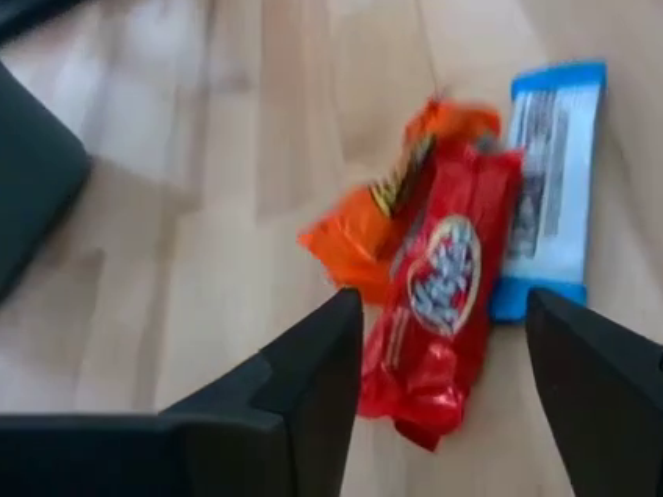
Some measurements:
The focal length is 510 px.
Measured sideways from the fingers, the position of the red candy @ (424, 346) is 0.3 cm to the left.
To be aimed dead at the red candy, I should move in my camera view down.
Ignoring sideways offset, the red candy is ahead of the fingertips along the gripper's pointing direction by 2.5 cm.
